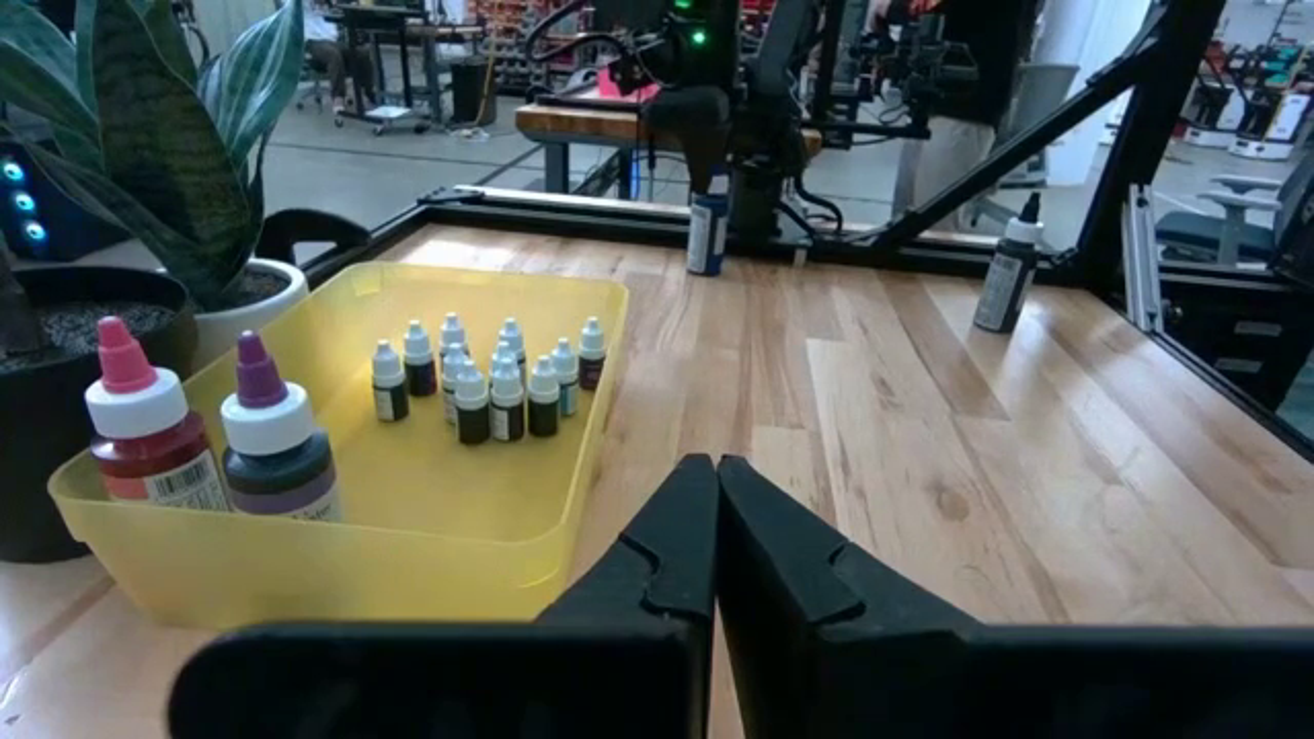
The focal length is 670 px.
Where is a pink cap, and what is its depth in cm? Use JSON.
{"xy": [126, 368], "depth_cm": 22.6}
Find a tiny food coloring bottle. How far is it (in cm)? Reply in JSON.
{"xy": [421, 370], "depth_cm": 41.2}
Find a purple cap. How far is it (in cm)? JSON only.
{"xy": [261, 391], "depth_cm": 22.2}
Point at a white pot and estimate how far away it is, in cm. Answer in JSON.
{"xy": [220, 325], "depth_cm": 34.1}
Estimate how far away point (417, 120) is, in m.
4.191
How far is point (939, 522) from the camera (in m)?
0.346
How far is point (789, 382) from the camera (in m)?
0.472
